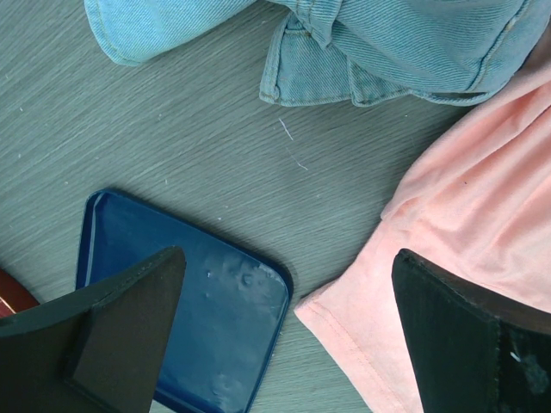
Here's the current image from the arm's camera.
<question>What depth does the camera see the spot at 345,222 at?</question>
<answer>24.9 cm.</answer>
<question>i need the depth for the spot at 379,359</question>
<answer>26.3 cm.</answer>
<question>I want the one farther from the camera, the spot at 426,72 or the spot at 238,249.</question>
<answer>The spot at 238,249.</answer>
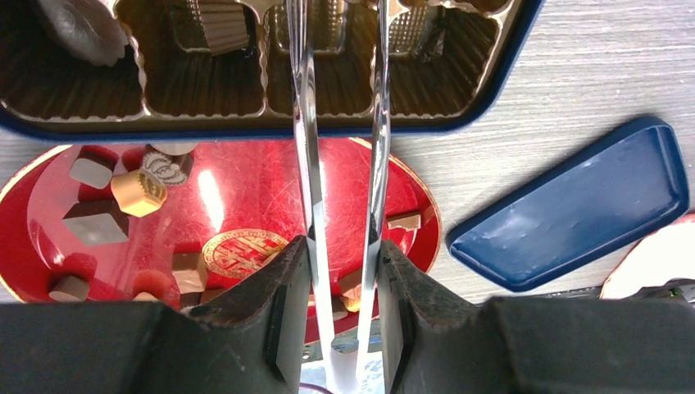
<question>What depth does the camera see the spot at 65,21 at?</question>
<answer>12.6 cm.</answer>
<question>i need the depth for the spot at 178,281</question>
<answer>27.2 cm.</answer>
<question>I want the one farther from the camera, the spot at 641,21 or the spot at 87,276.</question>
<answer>The spot at 87,276.</answer>
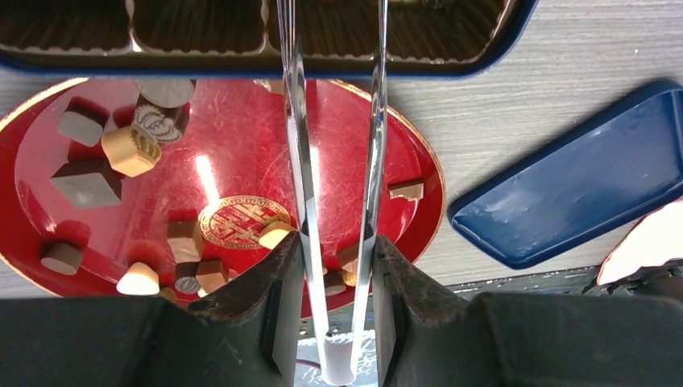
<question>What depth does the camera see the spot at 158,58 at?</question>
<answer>11.9 cm.</answer>
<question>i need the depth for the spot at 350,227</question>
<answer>30.0 cm.</answer>
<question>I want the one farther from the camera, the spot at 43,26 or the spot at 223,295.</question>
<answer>The spot at 43,26.</answer>
